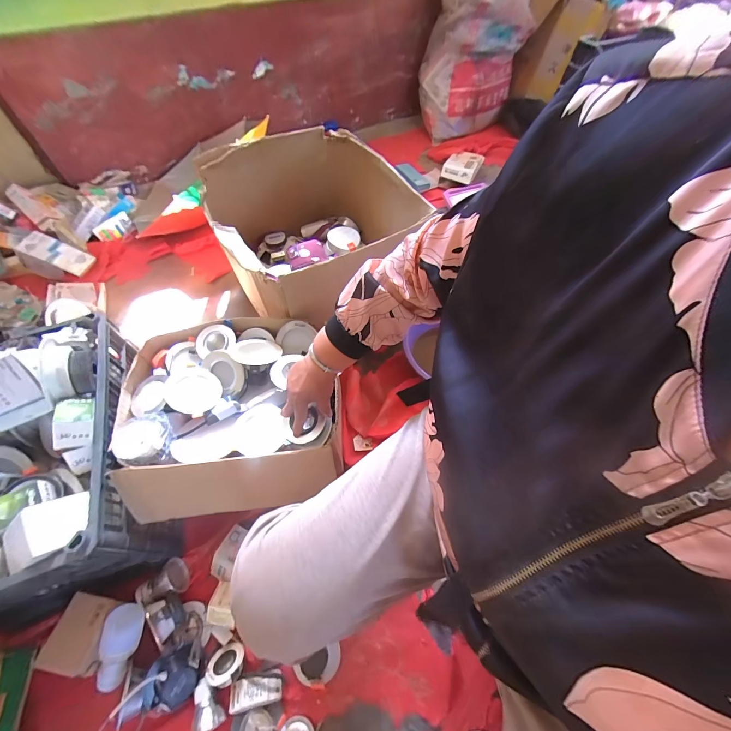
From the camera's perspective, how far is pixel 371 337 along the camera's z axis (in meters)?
0.45

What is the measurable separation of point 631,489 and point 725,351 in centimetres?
7.5

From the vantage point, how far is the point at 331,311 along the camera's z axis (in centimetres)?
70.9

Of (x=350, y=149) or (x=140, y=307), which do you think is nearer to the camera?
(x=350, y=149)

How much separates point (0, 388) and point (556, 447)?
78.4cm

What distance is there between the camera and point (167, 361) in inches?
25.97

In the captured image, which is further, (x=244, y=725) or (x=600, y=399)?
(x=244, y=725)

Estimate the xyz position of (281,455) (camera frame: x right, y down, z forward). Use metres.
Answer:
(-0.140, 0.150, 0.546)

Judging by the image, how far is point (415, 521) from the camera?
32.8cm

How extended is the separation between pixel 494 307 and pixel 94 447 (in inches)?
25.89

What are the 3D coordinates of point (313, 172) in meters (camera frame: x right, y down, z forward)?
(-0.153, -0.572, 0.970)

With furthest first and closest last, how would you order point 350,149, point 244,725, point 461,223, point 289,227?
point 289,227 > point 350,149 > point 244,725 > point 461,223

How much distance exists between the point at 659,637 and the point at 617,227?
20.2 cm

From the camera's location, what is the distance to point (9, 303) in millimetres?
930

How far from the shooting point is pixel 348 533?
30.5 cm

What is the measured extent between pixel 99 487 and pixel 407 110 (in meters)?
2.23

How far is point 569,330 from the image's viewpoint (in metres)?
0.19

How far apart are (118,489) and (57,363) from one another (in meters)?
0.24

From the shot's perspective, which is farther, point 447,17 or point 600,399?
point 447,17

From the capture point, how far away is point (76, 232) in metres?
1.24

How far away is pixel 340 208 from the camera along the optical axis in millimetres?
1053

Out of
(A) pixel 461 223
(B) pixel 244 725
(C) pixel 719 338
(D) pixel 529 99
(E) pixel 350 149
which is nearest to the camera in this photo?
(C) pixel 719 338

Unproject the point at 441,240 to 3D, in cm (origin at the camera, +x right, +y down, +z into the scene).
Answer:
(7.8, -12.8, 33.5)
